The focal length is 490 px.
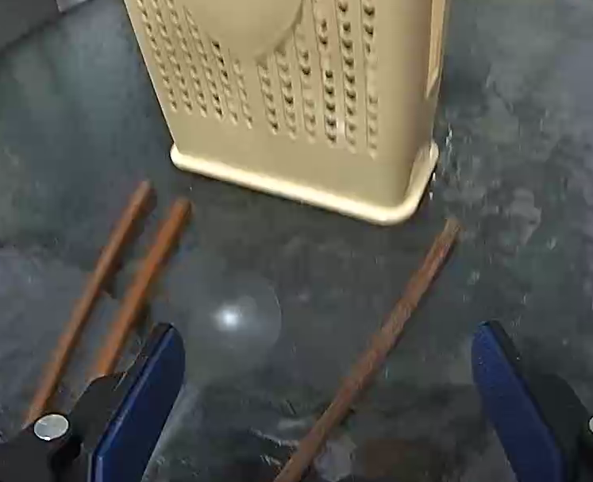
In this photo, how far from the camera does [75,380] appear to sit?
0.18 m

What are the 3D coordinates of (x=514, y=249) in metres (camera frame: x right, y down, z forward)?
(0.095, 0.005, 0.200)

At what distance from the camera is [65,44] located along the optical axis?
0.41 m

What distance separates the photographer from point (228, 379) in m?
0.17

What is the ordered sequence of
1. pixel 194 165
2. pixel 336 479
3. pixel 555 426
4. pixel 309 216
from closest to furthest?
pixel 555 426 < pixel 336 479 < pixel 309 216 < pixel 194 165

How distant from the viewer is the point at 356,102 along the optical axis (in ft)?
0.58

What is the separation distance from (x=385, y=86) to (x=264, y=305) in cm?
9.7

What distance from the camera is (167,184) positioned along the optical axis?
0.25 metres

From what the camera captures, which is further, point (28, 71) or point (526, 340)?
point (28, 71)

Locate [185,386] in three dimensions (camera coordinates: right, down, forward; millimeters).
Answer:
(-42, 55, 175)

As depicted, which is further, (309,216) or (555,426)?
(309,216)

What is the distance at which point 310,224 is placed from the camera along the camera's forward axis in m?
0.22

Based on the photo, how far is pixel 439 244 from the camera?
0.20m

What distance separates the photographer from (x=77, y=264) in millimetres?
219

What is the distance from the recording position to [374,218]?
21.5 centimetres

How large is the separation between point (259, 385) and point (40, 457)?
0.358 feet

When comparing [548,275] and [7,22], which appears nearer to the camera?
[548,275]

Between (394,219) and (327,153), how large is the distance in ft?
0.14

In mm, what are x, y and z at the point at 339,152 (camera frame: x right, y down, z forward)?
(18, -37, 200)

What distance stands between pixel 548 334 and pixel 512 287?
0.03m

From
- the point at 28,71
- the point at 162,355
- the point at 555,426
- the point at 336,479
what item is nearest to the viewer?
the point at 555,426

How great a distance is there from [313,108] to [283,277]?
70mm

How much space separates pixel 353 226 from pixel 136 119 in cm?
16.9
